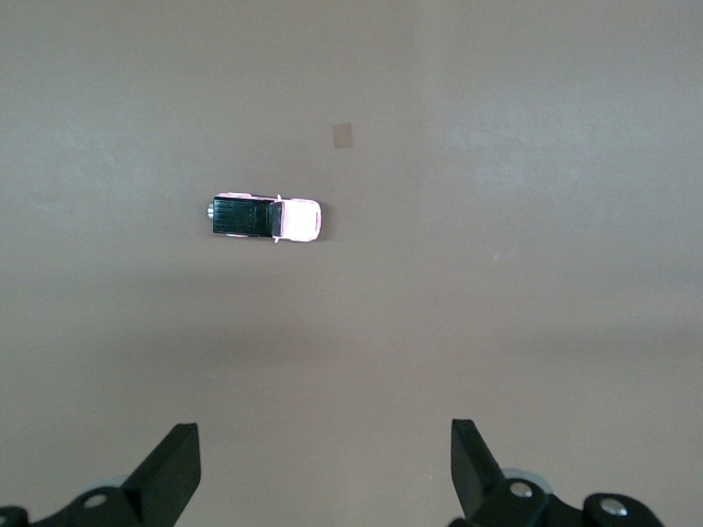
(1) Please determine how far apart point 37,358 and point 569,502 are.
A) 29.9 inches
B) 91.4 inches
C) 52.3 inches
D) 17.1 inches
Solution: A
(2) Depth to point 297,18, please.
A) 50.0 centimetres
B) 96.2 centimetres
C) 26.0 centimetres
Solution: A
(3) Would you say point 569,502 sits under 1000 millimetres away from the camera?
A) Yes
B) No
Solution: A
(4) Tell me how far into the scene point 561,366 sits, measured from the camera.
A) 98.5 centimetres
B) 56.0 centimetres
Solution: B
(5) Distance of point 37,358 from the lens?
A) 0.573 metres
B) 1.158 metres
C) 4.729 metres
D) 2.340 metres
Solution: A
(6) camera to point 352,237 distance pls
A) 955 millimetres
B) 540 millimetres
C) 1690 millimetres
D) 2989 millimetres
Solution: B
